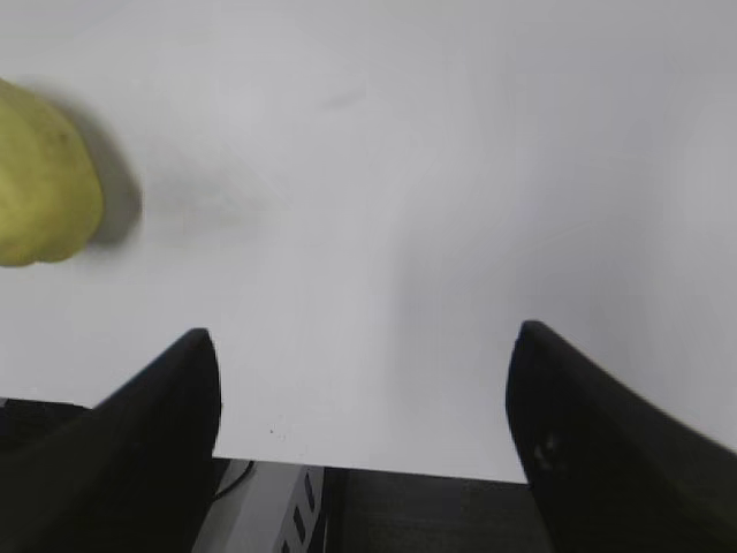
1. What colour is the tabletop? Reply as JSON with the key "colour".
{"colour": "white"}
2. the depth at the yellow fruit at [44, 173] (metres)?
0.222 meters.
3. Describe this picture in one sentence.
Two dark gripper fingers reach over a mostly bare white surface, with a rounded yellow object partly in view at the left edge.
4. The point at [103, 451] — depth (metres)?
0.077 meters.
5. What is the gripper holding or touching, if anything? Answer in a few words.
Nothing, it looks empty
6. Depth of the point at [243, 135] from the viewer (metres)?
0.263 meters.
